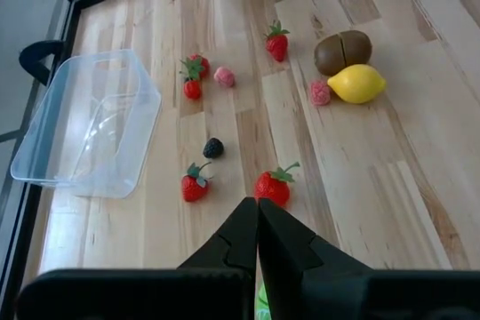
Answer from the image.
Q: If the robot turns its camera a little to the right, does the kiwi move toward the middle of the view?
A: yes
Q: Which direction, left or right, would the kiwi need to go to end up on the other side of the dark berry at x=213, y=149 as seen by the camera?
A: left
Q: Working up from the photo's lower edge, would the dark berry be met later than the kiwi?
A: no
